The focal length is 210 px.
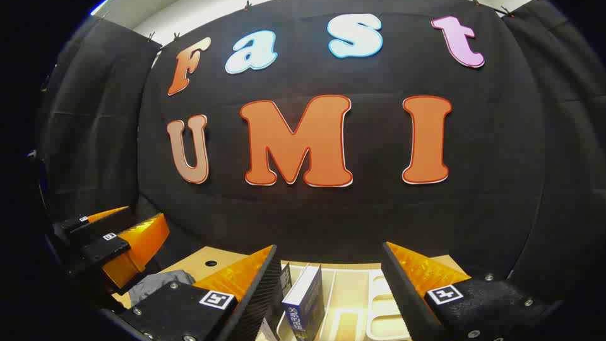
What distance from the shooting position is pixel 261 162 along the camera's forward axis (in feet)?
2.23

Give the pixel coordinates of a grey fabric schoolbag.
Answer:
(161, 284)

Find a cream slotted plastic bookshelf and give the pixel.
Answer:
[389,316]

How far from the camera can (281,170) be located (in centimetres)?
66.9

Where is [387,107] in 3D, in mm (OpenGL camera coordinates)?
(250, 215, -539)

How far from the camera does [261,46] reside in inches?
24.81

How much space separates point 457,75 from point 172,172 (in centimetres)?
123.9

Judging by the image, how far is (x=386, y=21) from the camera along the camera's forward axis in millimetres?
473

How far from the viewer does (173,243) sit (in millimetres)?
943

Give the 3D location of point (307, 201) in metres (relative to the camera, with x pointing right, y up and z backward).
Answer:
(0.015, -0.120, -0.681)

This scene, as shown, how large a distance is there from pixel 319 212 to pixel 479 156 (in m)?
0.61

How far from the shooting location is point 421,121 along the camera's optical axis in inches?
20.47

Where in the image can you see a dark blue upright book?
[305, 304]

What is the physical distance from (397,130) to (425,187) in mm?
232

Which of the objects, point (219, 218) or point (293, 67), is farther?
point (219, 218)

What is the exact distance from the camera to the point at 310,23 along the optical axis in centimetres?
55.9

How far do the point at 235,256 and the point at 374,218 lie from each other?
612 millimetres

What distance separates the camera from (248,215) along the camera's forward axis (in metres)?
0.76

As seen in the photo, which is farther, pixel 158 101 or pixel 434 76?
pixel 158 101

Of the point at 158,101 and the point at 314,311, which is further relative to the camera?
the point at 158,101
